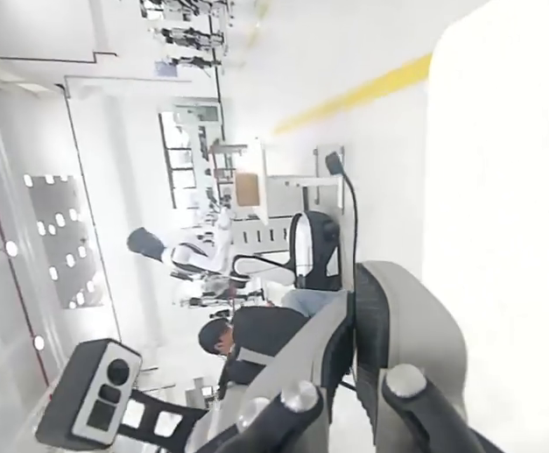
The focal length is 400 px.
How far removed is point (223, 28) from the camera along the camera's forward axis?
6.222 metres

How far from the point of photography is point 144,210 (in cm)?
704.1

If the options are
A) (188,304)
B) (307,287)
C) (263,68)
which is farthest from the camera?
(188,304)

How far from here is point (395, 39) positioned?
2024 mm

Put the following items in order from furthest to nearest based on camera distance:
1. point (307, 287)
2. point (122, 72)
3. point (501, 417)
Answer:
point (122, 72) > point (307, 287) > point (501, 417)

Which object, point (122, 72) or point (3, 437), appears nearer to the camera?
point (3, 437)

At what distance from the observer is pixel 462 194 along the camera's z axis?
0.452 metres

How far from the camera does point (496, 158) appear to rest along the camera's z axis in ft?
1.280

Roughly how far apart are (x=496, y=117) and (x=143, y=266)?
6.832 m

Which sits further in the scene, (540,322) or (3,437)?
(3,437)

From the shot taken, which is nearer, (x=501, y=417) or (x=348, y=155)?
(x=501, y=417)

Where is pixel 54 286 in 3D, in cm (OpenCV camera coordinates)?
(-330.8, 104.2, 681.9)

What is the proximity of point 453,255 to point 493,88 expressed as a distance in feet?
0.642

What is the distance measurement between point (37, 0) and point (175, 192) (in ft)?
9.613

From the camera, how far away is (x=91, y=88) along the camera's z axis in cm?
698.3

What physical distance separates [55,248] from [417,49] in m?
6.554

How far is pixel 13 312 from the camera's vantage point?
6.291 m

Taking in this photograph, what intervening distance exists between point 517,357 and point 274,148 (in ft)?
15.391

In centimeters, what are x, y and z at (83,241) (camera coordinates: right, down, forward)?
(-291.5, 33.8, 697.7)

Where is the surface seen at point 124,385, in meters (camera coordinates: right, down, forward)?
(-0.094, 0.105, 0.264)

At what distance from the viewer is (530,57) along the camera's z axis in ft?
1.132

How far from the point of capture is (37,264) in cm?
668.3

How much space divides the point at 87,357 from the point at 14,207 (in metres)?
7.180
